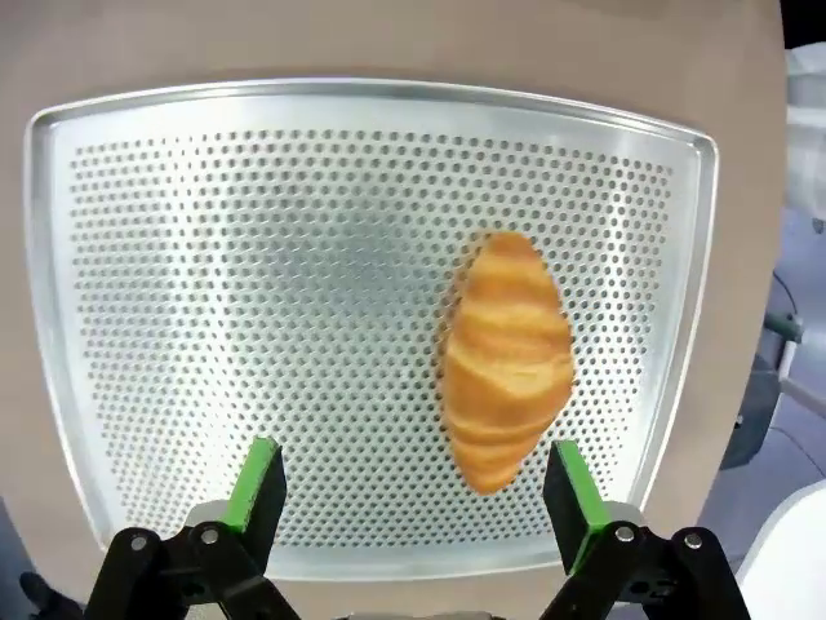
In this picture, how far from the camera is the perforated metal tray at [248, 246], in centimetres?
23.3 centimetres
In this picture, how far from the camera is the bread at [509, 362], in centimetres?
21.4 centimetres
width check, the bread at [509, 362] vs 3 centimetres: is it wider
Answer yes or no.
Yes
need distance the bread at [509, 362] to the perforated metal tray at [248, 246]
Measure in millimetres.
144 millimetres
